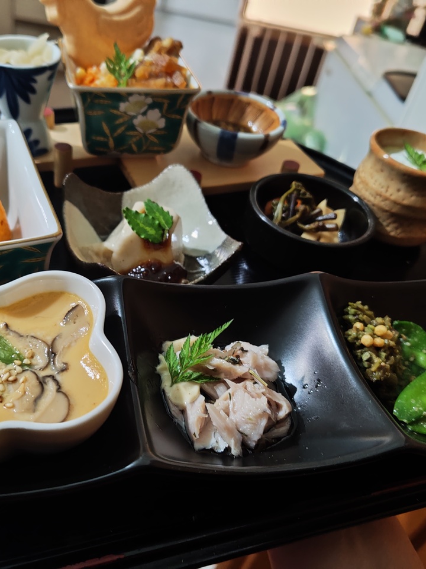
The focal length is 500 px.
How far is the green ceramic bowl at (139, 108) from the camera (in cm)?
37.3
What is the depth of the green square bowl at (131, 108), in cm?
37.3
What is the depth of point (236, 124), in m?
0.358
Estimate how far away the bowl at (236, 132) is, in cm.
37.6
